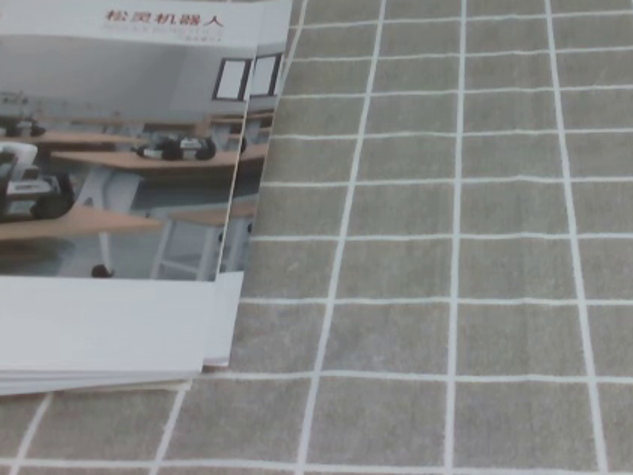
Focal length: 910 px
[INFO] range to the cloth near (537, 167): 41.2 cm.
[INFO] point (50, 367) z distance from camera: 33.6 cm.
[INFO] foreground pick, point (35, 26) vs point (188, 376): Point (188, 376).
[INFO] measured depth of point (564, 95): 45.4 cm.
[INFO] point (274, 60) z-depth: 49.3 cm.
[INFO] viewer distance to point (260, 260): 38.5 cm.
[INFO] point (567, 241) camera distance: 37.1 cm.
